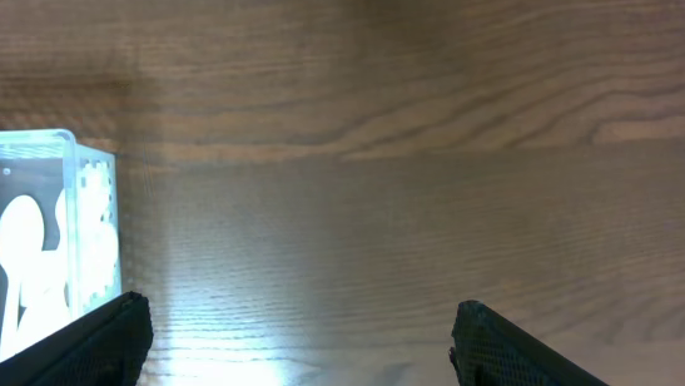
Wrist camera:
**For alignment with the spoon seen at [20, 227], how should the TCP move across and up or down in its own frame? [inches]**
left: 9.2 inches, down: 4.1 inches

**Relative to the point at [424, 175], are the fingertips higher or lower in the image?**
lower

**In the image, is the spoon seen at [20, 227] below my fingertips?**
no

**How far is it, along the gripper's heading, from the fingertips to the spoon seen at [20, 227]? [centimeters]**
~21.4 centimeters

